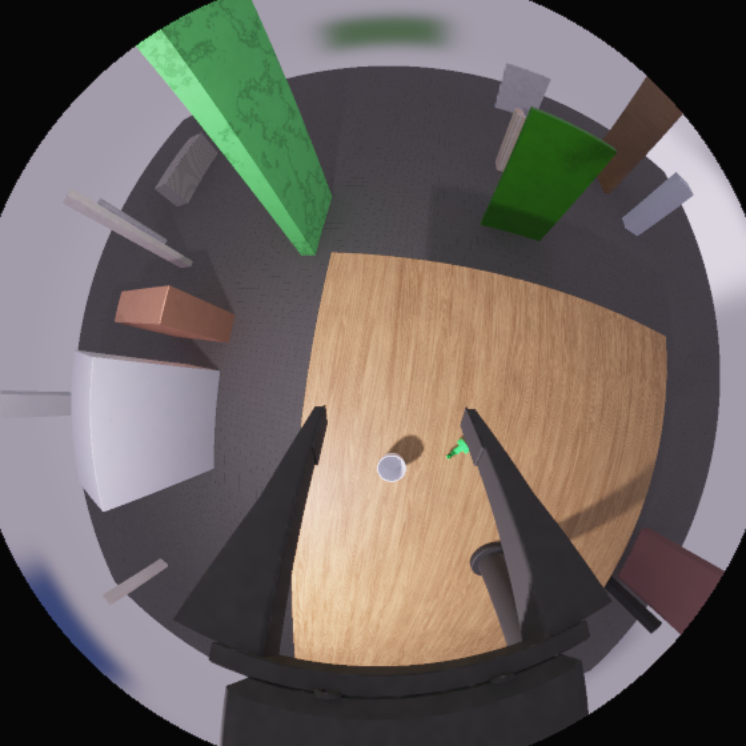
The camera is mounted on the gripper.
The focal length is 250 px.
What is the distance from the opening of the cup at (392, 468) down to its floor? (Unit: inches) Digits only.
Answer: 1.6
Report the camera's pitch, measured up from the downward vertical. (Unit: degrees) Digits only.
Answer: 6
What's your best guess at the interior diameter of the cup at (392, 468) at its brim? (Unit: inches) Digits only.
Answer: 1.8
